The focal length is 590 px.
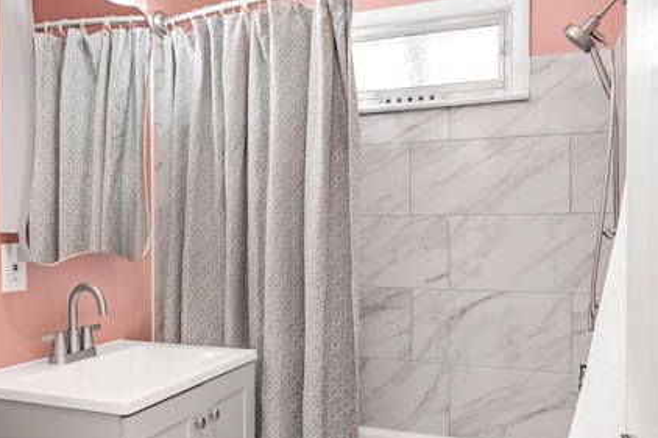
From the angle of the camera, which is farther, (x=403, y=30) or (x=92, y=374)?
(x=403, y=30)

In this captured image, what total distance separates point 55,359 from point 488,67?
2.13 meters

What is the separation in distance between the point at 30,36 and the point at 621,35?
6.61 feet

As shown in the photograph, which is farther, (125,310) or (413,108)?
(413,108)

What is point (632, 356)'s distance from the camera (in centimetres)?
88

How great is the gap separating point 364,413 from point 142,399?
1639 mm

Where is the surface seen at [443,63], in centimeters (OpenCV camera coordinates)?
(52, -71, 279)

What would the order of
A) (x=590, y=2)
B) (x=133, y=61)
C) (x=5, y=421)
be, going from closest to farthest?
(x=5, y=421) < (x=133, y=61) < (x=590, y=2)

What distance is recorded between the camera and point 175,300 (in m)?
2.18

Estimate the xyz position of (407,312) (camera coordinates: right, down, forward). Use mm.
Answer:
(364, 438, 2768)

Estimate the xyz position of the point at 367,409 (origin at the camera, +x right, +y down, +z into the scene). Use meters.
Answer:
(0.18, 0.91, 2.80)

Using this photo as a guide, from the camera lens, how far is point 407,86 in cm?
283

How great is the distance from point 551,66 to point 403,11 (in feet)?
2.33

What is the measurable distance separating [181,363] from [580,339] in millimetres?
1675

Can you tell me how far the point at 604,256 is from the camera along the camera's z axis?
2502 millimetres

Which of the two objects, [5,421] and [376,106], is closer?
[5,421]

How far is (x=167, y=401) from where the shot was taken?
1.48 m

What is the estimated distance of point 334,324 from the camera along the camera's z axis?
2014 mm

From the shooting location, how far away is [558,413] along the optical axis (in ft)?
8.35

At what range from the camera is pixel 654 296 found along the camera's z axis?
697 millimetres

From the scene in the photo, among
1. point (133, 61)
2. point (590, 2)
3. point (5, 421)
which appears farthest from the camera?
point (590, 2)

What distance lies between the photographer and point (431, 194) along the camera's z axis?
2750 millimetres

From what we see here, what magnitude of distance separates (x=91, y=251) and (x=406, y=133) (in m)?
1.55
